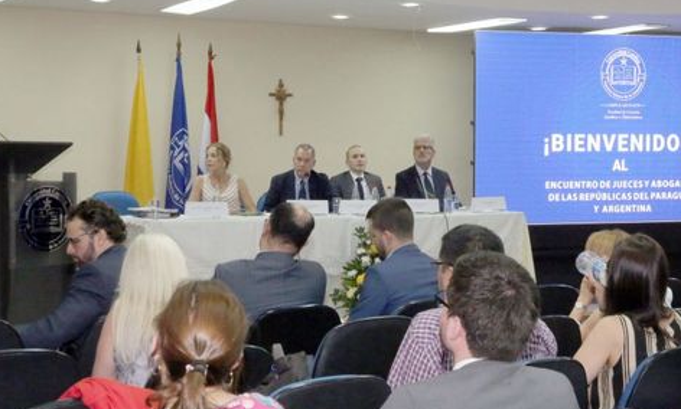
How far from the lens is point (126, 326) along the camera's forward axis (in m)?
3.51

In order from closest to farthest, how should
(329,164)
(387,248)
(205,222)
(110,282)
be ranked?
(110,282) → (387,248) → (205,222) → (329,164)

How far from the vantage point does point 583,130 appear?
1199 cm

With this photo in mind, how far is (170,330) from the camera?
2412 millimetres

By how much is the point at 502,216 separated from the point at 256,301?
161 inches

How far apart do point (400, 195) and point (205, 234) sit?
2.40 meters

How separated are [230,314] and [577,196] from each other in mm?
9891

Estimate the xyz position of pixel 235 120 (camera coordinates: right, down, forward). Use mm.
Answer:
(-1042, -841, 11455)

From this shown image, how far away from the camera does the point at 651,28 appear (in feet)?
39.9

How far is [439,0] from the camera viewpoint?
10247 millimetres

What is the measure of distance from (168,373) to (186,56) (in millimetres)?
8930

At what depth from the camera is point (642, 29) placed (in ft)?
40.1

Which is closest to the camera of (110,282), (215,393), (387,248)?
(215,393)

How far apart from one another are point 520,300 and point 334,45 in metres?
9.49

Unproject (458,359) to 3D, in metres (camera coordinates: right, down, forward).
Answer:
(0.27, 0.36, 2.66)

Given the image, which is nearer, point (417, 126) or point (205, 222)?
point (205, 222)

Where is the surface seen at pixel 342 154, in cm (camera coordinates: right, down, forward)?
(2, -52, 1204)

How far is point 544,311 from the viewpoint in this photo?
5770 millimetres

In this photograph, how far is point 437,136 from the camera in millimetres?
12560

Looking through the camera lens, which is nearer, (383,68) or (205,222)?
(205,222)

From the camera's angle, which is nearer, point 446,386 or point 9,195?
point 446,386

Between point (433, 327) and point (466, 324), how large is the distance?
68 centimetres

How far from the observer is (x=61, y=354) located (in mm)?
3467
